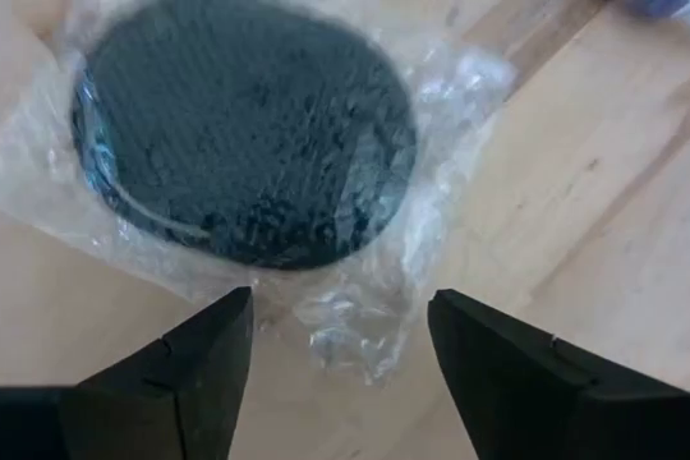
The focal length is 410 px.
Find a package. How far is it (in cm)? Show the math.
Position in the image: (234, 146)
Endpoints: (57, 45), (447, 224)
Apparent size = √((447 − 57)² + (224 − 45)²) = 429 px
Actual size ≈ 12.6 cm
Depth = focal length × actual size / apparent size = 410 × 12.6 / 429 = 12.0 cm
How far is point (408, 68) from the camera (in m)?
0.125
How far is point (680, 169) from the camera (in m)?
0.127
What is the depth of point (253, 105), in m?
0.115
